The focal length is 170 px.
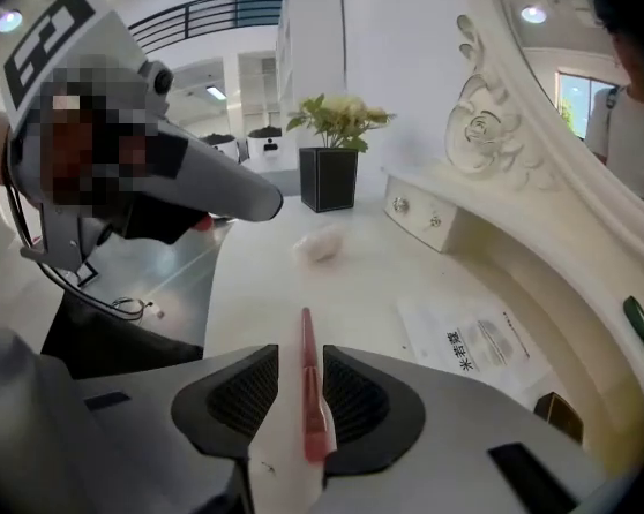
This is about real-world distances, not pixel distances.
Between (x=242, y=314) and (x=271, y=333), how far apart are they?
38 mm

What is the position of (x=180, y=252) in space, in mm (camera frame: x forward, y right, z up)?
(1597, -1570, 52)

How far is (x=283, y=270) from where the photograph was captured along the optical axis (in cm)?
20.3

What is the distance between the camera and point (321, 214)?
332 millimetres

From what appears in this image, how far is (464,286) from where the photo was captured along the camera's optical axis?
18.2 cm

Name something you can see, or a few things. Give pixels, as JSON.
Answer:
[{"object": "slim pink makeup pencil", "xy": [309, 418]}]

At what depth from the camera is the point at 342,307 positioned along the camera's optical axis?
161 millimetres

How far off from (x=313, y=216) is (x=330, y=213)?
3.5cm

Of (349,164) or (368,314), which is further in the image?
(349,164)

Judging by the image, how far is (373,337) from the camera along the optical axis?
13.6cm

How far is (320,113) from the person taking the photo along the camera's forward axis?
1.076 feet

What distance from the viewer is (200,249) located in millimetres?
1651

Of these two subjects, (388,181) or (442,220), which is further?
(388,181)

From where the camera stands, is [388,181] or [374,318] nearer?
[374,318]

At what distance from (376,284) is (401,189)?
0.186 metres

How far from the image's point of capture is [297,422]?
0.276 ft

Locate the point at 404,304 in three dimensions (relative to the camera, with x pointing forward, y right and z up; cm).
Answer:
(16.3, 8.2, -4.7)

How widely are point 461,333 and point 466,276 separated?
0.099m
